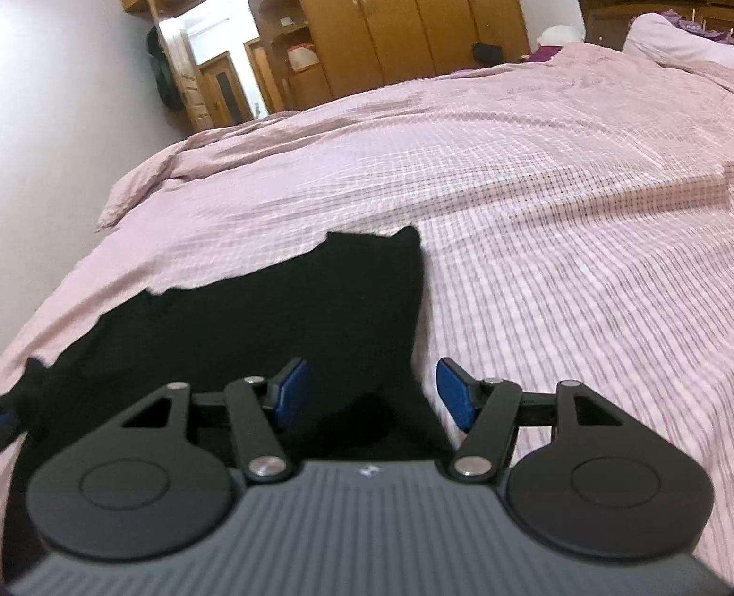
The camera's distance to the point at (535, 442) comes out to 5.3in.
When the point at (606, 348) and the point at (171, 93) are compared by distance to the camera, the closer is the point at (606, 348).
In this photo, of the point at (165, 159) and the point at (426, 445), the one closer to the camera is the point at (426, 445).
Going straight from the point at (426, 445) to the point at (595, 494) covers 4.9in.
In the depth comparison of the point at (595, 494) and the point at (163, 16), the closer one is the point at (595, 494).
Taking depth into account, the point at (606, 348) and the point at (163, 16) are 141.0in apart.
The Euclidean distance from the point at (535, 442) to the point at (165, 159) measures 48.3in.
